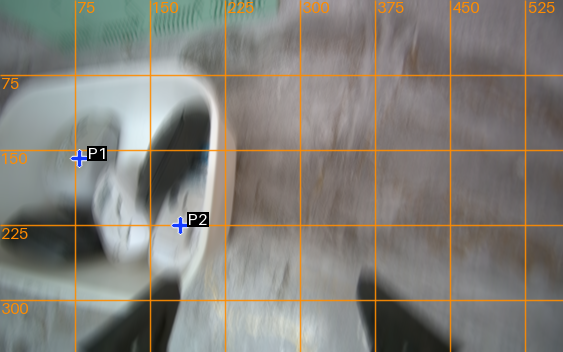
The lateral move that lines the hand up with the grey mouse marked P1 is 201 millimetres to the left.
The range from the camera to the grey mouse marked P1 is 205 millimetres.
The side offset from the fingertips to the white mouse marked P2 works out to 75 millimetres to the left.
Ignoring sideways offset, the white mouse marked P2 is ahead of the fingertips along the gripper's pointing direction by 62 millimetres.
